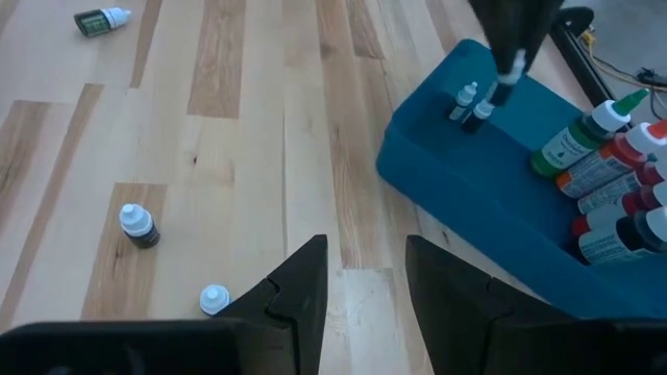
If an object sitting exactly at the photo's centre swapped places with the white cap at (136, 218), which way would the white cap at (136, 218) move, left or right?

right

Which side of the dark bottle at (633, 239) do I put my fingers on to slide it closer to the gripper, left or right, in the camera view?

right

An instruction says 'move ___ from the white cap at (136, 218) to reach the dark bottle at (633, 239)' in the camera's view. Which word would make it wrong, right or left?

left

